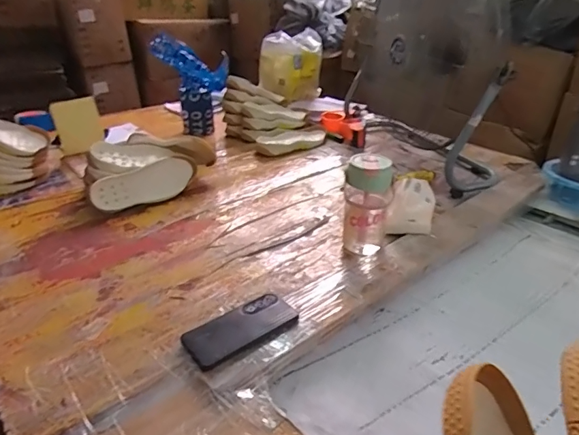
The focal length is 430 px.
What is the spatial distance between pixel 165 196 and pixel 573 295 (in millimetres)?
866

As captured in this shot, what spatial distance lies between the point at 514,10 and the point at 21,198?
215.7cm

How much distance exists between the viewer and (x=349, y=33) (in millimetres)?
2706

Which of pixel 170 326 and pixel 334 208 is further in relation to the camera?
pixel 334 208

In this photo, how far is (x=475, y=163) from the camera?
1195 millimetres

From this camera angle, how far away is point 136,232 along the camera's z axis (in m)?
0.915

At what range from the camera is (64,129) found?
122.6 cm

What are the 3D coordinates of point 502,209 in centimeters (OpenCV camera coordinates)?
(50.0, -1.8, 101.6)

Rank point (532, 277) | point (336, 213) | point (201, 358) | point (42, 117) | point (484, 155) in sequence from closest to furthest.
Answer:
point (201, 358), point (532, 277), point (336, 213), point (484, 155), point (42, 117)

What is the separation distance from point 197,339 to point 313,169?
28.23 inches

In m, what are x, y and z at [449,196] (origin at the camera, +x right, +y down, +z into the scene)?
(0.400, -0.054, 1.084)

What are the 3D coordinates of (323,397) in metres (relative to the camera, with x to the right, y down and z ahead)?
(0.048, 0.254, 0.613)

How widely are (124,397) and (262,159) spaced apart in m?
0.829

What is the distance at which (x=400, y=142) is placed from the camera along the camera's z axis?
1.413 meters

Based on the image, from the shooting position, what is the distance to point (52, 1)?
2.336 m

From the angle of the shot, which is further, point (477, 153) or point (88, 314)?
point (477, 153)

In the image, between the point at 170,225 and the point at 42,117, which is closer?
the point at 170,225

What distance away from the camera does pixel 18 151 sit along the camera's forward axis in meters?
1.076

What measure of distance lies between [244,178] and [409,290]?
545mm

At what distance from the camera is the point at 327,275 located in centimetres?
78.6

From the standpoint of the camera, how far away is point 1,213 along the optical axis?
3.155 ft

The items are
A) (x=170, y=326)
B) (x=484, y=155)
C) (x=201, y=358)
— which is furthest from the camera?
(x=484, y=155)

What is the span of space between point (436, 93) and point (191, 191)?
1.062m
